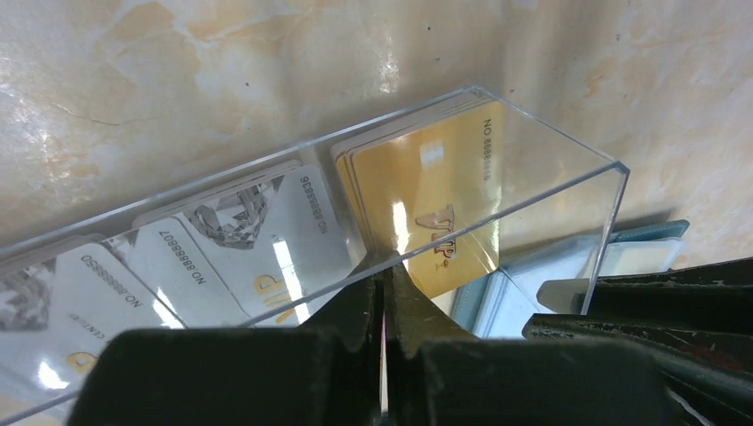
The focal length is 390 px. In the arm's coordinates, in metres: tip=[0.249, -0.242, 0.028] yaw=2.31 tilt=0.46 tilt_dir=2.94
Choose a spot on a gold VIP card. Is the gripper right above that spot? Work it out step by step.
Gold VIP card: pixel (422, 175)
Going straight down, the gripper lands at: (369, 240)
Error right in the image: about 0.015 m
Error up in the image: about 0.035 m
Image right, in the arm's axes = (cos(yaw), sin(yaw)) = (cos(2.31), sin(2.31)) = (-0.674, 0.739)
Image up, in the arm's axes = (-sin(yaw), cos(yaw)) = (-0.739, -0.674)
Move = error right * image right + error up * image up = 0.015 * (-0.674, 0.739) + 0.035 * (-0.739, -0.674) = (-0.036, -0.013) m
New position = tip + move = (0.249, -0.242) + (-0.036, -0.013) = (0.213, -0.255) m
Distance to move = sqrt((-0.036)^2 + (-0.013)^2) = 0.038 m
Lined up (within 0.02 m)? 0.038 >= 0.02, so no
